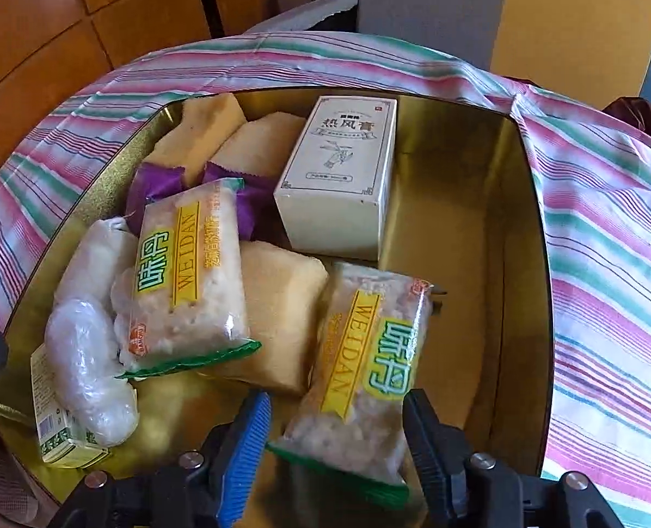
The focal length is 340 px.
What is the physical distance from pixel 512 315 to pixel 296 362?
0.345 feet

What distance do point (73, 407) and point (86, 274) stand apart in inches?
2.91

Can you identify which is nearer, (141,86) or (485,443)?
(485,443)

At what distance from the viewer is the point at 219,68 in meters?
0.39

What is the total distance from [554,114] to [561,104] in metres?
0.04

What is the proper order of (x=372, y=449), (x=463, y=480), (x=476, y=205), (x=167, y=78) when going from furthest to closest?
(x=167, y=78) > (x=476, y=205) > (x=372, y=449) > (x=463, y=480)

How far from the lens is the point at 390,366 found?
0.413 ft

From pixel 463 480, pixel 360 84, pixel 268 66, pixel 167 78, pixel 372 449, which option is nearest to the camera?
pixel 463 480

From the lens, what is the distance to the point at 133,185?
7.74 inches

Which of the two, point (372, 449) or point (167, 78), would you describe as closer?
point (372, 449)

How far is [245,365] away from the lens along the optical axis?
125 millimetres

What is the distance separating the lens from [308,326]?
5.51 inches

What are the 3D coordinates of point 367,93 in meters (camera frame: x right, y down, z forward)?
(0.027, -0.115, 0.203)

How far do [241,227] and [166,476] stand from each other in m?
0.14

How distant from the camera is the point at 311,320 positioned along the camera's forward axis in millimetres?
141

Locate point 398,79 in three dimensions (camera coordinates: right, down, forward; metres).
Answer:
(0.074, -0.198, 0.310)

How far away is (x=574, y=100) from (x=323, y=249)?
43.4 cm

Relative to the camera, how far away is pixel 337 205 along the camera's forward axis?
0.16 metres

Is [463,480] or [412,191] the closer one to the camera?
[463,480]

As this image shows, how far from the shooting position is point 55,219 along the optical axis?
0.27 metres

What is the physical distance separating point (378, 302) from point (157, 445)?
0.14 meters

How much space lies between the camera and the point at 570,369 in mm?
138

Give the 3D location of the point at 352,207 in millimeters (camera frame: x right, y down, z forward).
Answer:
(13, -27, 154)
